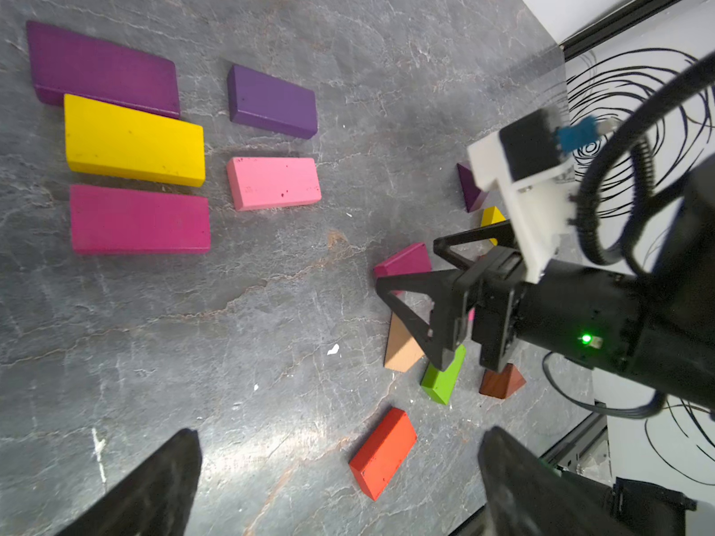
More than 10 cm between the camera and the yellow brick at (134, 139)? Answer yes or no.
Yes.
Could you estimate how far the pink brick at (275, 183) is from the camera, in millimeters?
Depth: 196 mm.
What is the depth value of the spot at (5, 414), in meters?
Roughly 0.118 m.
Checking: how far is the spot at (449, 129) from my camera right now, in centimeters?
Close to 36.6 cm.
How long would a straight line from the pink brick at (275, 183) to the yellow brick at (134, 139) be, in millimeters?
About 78 mm.
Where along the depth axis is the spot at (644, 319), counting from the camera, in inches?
It's 6.6 in away.
